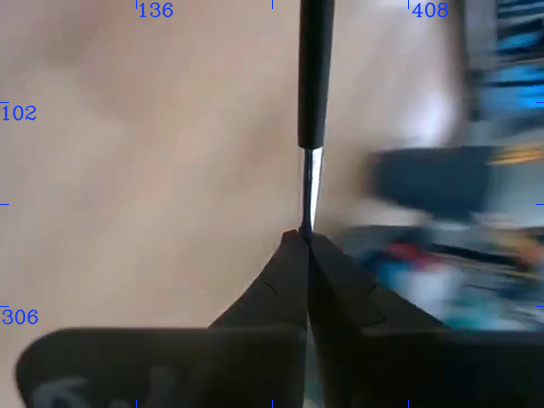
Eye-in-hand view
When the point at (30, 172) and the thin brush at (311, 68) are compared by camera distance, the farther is the point at (30, 172).
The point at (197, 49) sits 8 inches from the camera.
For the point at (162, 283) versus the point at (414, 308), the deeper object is the point at (162, 283).
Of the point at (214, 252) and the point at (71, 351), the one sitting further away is the point at (214, 252).
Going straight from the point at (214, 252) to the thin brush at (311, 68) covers 7 inches.
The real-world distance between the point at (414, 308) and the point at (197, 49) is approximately 7 inches.
